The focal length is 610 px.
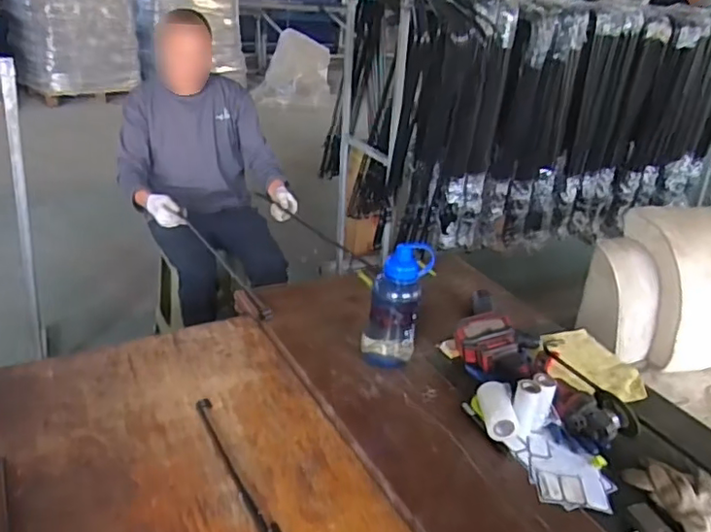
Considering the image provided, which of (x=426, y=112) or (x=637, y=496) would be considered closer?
(x=637, y=496)

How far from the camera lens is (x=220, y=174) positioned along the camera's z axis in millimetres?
2457

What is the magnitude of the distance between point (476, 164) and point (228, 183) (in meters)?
1.00

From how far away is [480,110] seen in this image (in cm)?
231.1

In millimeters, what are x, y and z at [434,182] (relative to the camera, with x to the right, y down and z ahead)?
(309, -324, 2371)

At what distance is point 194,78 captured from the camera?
2.27m

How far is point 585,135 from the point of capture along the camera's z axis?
2741mm

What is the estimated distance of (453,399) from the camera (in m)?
1.23

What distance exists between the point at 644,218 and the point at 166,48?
1.78 meters

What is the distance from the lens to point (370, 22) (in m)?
2.69

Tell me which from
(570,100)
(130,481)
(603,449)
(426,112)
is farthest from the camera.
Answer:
(570,100)

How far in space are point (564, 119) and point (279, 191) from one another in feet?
4.20

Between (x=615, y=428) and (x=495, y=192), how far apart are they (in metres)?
1.57

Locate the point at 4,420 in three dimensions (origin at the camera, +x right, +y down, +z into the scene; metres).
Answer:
(-0.606, 0.268, 1.050)

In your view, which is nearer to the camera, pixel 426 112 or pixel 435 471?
pixel 435 471

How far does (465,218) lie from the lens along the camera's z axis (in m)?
2.47

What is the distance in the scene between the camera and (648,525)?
96.2 centimetres

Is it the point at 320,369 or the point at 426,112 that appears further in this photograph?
the point at 426,112

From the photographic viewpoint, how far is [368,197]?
9.268 feet

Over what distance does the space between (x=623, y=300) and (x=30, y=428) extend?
1558 millimetres

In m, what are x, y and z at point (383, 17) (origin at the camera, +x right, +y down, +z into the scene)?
(0.123, -1.105, 2.708)

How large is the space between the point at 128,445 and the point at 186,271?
1242 mm

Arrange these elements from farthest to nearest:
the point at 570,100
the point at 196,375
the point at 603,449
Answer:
the point at 570,100, the point at 196,375, the point at 603,449
